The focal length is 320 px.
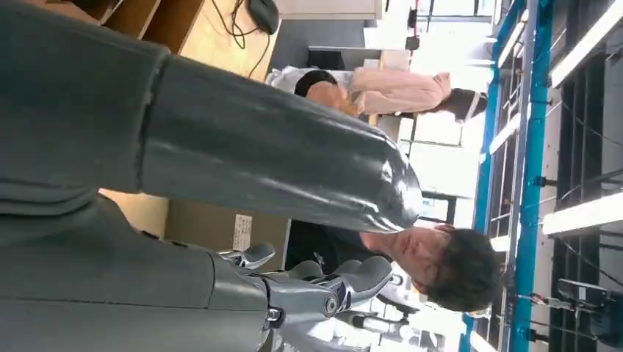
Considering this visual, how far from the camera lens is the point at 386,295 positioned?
1.791 metres
